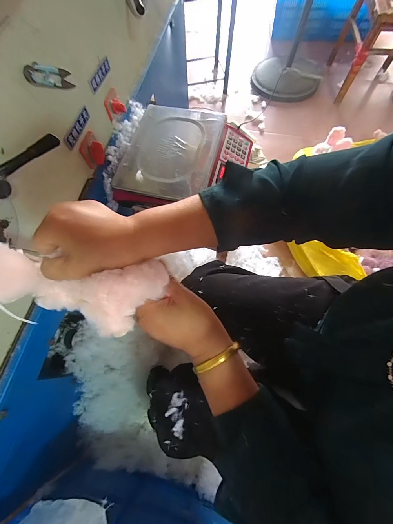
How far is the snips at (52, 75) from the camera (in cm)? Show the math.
Opposite edges: (22, 72), (75, 84)
Actual size ≈ 9.1 cm
Size in the image = √((75 − 22)² + (84 − 72)²) = 54 px
Focal length ≈ 240 px
Depth = focal length × actual size ÷ size in the image = 240 × 9.1 ÷ 54 = 40.4 cm
